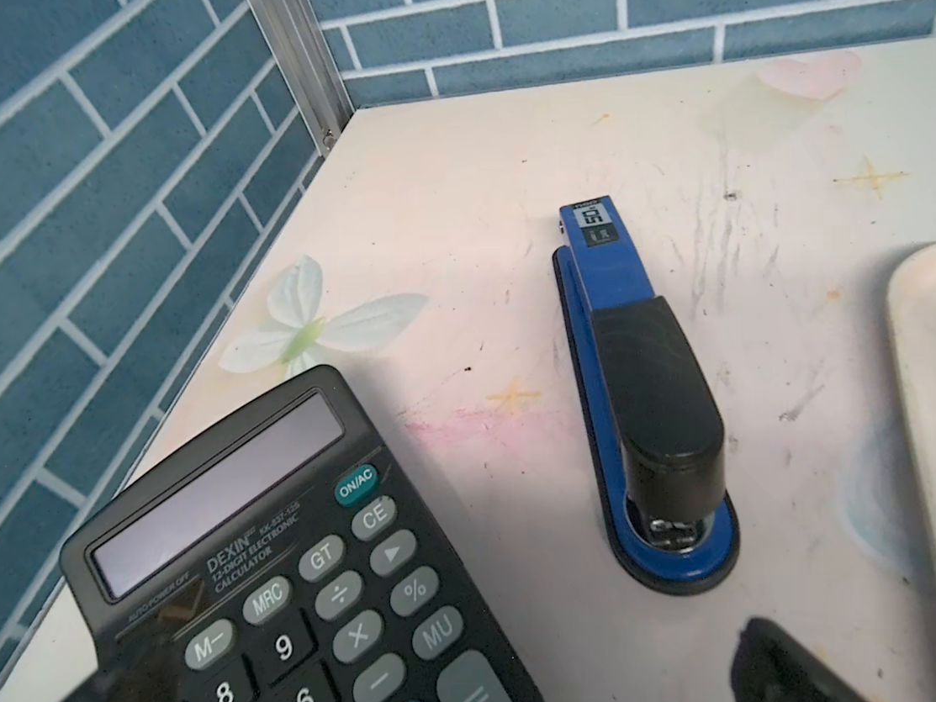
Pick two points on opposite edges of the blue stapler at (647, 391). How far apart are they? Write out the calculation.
Real span ≈ 14.7 cm
Edge pixels: (608, 198), (688, 594)
Apparent span = √((688 - 608)² + (594 - 198)²) = 404 px
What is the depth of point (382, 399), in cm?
26.6
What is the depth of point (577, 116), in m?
0.370
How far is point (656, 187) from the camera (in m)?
0.307
